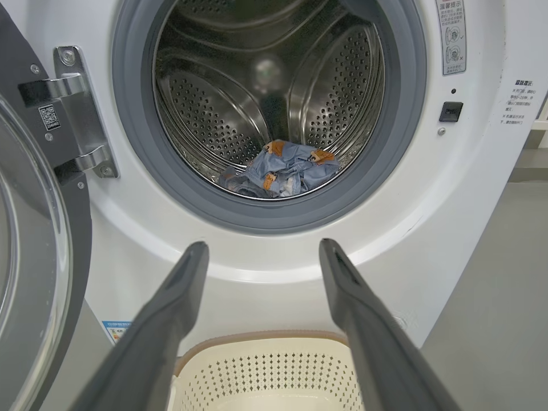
* **the clothes at pixel column 283, row 168 distance from viewpoint (cm):** 47.7
* **the spot at pixel column 369, row 252 distance to camera (cm):** 40.3
* **the spot at pixel column 385, row 333 depth (from camera) (cm):** 6.8
* **measured distance the spot at pixel column 369, row 252 to the clothes at pixel column 283, row 168 (cm):** 19.0
* **camera depth of the spot at pixel column 193, row 195 (cm):** 36.0
* **the spot at pixel column 522, row 387 depth estimate (cm):** 49.0
